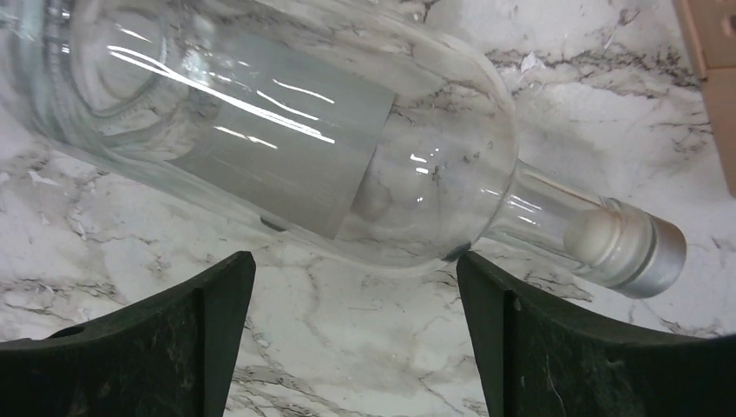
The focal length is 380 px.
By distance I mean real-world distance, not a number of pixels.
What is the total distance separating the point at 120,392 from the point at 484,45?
18.0 cm

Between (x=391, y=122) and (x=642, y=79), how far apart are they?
4.72 inches

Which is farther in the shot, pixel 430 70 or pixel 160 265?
pixel 160 265

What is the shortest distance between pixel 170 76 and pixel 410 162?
9.9 centimetres

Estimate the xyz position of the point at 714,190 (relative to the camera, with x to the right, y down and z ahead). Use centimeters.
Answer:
(16.8, -1.0, 18.1)

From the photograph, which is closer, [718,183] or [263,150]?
[263,150]

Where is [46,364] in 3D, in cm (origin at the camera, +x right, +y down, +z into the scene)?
(-4.6, 2.2, 5.3)

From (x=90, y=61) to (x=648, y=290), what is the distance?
235mm

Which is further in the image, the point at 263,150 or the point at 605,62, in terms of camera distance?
the point at 605,62

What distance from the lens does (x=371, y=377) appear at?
0.24 m

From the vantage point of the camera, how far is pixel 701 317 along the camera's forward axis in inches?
7.97

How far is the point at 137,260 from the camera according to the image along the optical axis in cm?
23.0

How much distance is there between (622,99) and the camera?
0.567 ft

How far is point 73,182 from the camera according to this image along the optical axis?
217mm

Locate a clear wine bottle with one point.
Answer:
(286, 139)

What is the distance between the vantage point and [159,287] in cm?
23.5

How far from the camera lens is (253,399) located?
0.26 metres

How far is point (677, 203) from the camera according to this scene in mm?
185
